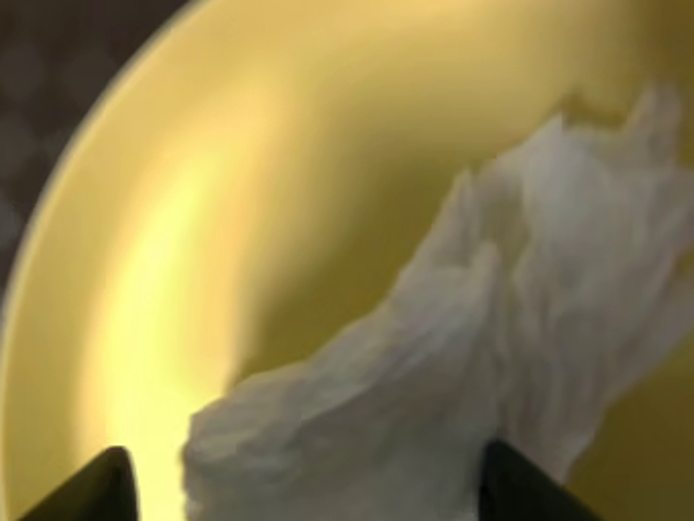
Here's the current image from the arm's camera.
Prompt: Is it more than 3 inches from the camera to the tissue @ (505, 367)?
Response: yes

Prompt: Can you tell how far the spot at pixel (349, 320) is from the camera? Give it in inches. Number only.
Response: 5.0

Prompt: Is the camera more than 9 inches away from the spot at pixel (68, 269)?
Response: no

